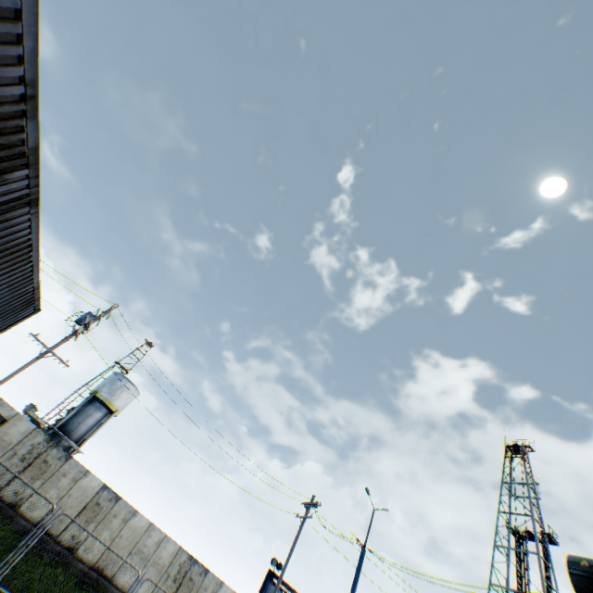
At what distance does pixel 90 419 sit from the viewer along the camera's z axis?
3188 centimetres

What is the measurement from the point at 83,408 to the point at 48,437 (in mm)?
18822

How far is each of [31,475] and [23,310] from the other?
1123cm

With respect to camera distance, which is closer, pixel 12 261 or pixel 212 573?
pixel 12 261

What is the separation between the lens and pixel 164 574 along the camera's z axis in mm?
17312

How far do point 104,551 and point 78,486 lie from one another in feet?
12.2

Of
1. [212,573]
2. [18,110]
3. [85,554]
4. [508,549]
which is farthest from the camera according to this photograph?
[508,549]

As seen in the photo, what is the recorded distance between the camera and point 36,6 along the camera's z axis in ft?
11.9

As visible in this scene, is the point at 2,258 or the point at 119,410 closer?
the point at 2,258

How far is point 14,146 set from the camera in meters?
4.99

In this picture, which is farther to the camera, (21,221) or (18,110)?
(21,221)

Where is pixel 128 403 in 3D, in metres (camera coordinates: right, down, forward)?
(-19.85, 12.63, 35.00)

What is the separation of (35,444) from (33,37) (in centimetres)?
1990

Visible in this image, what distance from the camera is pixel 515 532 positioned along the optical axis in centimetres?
3781

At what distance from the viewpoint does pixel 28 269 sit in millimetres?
8398

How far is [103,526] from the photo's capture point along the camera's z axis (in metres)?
16.5

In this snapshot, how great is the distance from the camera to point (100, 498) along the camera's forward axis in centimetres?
1688

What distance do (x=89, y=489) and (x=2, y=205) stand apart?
17.7 meters

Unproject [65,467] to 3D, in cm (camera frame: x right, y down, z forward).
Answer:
(-1285, 950, 1648)

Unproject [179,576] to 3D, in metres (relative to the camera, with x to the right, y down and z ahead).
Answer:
(-6.99, 16.72, 17.69)

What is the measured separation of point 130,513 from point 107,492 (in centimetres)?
184

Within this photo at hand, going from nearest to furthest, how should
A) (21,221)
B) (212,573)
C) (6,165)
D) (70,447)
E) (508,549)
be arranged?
(6,165), (21,221), (212,573), (70,447), (508,549)

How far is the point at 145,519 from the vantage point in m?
17.8
